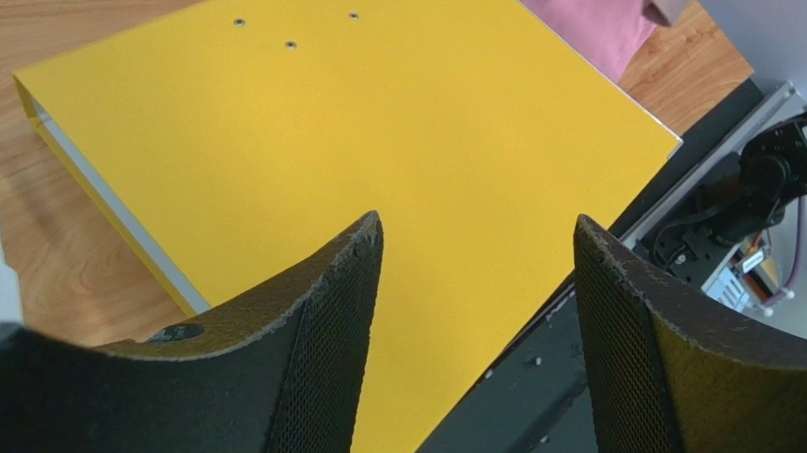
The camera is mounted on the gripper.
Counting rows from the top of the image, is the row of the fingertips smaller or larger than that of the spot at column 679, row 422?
The row number is smaller for the fingertips.
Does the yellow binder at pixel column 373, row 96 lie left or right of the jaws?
I'm going with left.
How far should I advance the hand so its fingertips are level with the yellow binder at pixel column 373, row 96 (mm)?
Around 180 mm to go.
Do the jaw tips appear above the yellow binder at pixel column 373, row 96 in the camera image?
No.
